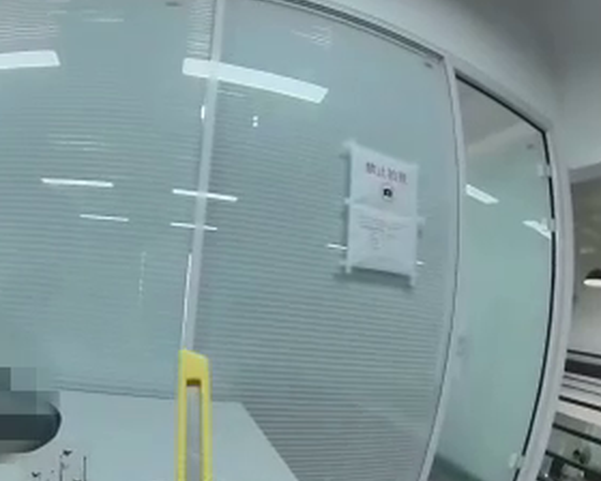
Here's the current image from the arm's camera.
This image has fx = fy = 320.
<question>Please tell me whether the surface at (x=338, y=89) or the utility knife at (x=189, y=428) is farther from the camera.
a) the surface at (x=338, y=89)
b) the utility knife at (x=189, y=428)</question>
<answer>a</answer>
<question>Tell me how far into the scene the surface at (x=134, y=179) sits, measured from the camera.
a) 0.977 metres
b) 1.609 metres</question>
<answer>a</answer>
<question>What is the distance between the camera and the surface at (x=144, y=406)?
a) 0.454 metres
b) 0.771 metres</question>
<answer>b</answer>
